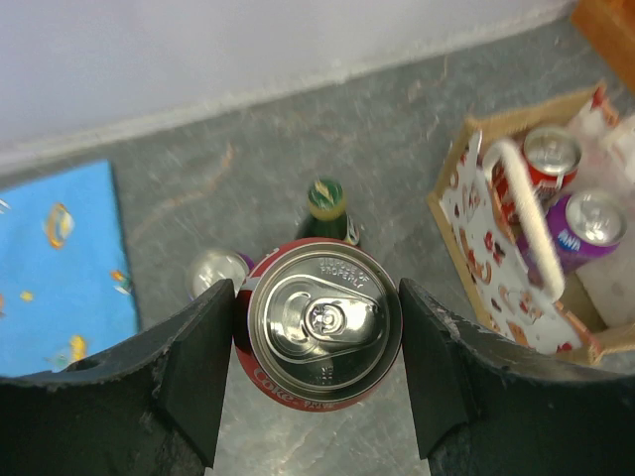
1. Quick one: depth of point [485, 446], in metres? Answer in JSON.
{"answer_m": 0.071}
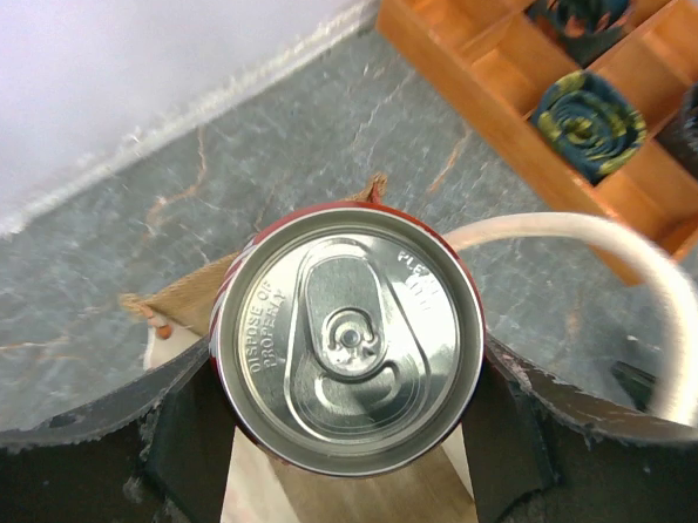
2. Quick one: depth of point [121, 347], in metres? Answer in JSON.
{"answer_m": 0.339}
